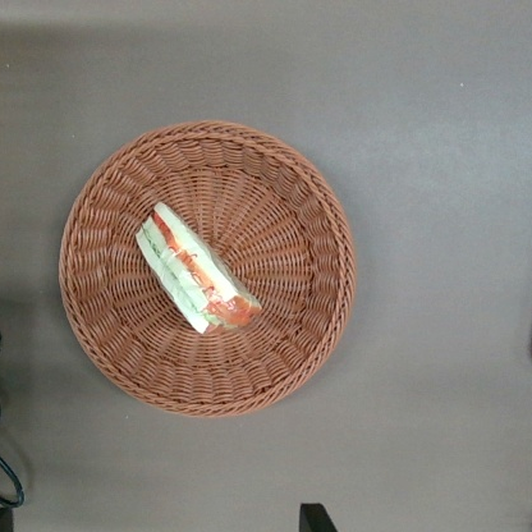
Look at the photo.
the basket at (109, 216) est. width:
29.4 centimetres
